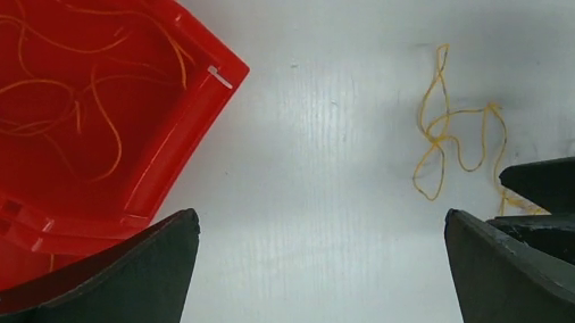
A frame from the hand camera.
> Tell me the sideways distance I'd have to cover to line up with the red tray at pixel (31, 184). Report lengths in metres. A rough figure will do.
My estimate is 0.14 m left.
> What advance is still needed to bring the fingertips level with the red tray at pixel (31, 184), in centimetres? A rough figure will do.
About 5 cm, forward only.
